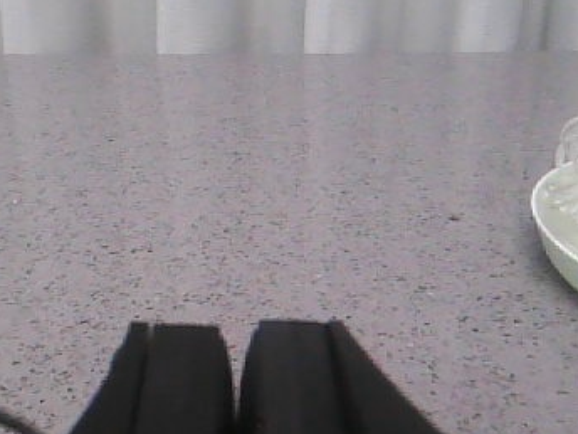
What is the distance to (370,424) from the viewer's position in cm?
8.7

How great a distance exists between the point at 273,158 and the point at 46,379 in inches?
8.70

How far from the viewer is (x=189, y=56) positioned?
2.257 ft

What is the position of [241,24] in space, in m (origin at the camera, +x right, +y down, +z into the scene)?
(-0.042, -0.169, 0.717)

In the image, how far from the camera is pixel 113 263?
1.124 ft

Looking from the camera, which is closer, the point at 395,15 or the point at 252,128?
the point at 252,128

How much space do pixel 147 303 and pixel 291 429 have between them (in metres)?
0.227

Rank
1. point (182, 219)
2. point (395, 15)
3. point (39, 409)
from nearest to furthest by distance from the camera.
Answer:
point (39, 409) → point (182, 219) → point (395, 15)

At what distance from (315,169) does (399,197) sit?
0.182 ft

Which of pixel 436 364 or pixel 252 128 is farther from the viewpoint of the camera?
pixel 252 128

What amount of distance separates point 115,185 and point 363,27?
352 millimetres

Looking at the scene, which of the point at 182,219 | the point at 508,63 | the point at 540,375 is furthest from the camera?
the point at 508,63

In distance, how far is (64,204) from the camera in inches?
15.68

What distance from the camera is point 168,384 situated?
99 millimetres

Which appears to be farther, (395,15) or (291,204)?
(395,15)

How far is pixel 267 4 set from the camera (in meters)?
0.718

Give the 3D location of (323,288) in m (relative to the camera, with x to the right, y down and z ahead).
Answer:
(0.013, 0.028, 0.326)

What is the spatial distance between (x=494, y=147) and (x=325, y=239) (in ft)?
0.529

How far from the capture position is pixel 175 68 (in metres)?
0.645

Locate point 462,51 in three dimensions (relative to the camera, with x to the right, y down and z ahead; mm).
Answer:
(147, -141, 707)

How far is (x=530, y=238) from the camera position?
37.0cm

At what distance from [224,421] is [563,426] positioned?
186mm

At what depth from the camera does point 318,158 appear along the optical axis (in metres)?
0.460
